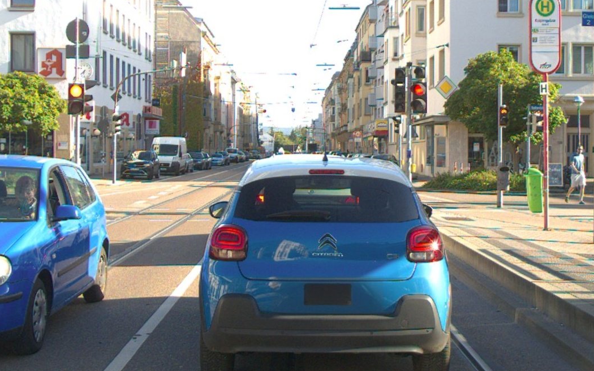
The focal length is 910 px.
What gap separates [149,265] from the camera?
12510 mm

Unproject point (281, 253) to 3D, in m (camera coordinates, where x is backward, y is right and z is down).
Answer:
(-5.83, -0.10, 0.41)

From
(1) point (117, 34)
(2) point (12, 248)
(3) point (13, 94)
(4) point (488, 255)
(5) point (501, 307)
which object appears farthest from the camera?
(1) point (117, 34)

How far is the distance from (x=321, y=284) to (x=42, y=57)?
147 ft

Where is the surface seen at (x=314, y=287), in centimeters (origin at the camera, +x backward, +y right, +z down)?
(-575, 11, 61)

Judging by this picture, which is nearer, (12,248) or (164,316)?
(12,248)

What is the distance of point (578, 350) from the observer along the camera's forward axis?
263 inches

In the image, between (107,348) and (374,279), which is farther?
(107,348)

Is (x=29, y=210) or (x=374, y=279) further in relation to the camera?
(x=29, y=210)

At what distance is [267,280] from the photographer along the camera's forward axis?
5.81 meters

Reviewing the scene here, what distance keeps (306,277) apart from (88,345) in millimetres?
2372

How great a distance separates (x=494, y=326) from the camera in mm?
8201

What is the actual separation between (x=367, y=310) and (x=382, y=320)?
0.11 meters

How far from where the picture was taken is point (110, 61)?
190 ft

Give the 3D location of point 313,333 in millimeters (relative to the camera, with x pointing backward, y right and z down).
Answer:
(-5747, 101, 881)

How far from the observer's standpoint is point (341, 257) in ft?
18.9

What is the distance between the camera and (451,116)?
41.8 m

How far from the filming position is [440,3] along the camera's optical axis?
2030 inches

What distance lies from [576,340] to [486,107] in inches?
1276

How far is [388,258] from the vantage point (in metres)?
5.80

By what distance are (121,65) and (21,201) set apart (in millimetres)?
55112

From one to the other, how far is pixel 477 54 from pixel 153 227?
1291 inches

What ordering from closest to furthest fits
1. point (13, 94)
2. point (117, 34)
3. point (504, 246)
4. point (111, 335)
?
point (111, 335) → point (504, 246) → point (13, 94) → point (117, 34)
